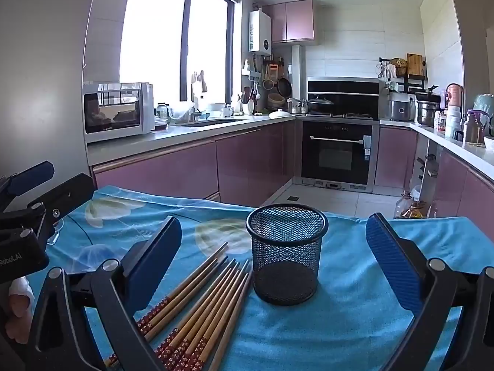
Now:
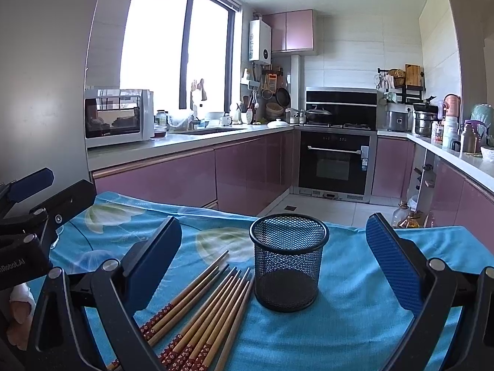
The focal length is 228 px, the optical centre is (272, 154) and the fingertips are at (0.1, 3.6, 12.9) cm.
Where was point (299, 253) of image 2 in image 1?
[297, 245]
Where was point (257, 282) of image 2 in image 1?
[256, 275]
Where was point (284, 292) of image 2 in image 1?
[282, 285]
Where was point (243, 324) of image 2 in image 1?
[240, 317]
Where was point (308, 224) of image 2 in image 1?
[307, 214]
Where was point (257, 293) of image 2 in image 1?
[256, 286]
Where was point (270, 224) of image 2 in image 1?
[268, 215]
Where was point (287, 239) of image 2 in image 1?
[286, 230]
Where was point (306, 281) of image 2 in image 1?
[306, 273]
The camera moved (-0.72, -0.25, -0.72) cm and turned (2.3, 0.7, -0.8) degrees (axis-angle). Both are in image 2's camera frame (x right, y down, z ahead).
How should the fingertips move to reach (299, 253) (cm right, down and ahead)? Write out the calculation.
Match in image 1: (297, 245)
Lens distortion: small
With the camera's turn undone = (297, 245) rotated by (-2.3, -0.7, 0.8) degrees = (293, 256)
Parallax in x = 293 - 299 = -6 px, too small to triangulate
Estimated depth ≈ 20.4 cm
Right of the camera ≈ 2.6 cm
Down from the camera ≈ 9.5 cm
Offset = (right, down, depth) - fingertips = (2.6, 9.5, 20.4) - (0.1, 3.6, 12.9) = (2.5, 5.9, 7.5) cm
Between the fingers? no
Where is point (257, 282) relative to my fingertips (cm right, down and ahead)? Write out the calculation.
Match in image 1: (256, 275)
Lens distortion: too large to triangulate
Estimated depth ≈ 24.1 cm
Right of the camera ≈ -1.7 cm
Down from the camera ≈ 15.2 cm
Offset = (right, down, depth) - fingertips = (-1.7, 15.2, 24.1) - (0.1, 3.6, 12.9) = (-1.8, 11.6, 11.2) cm
Between the fingers? no
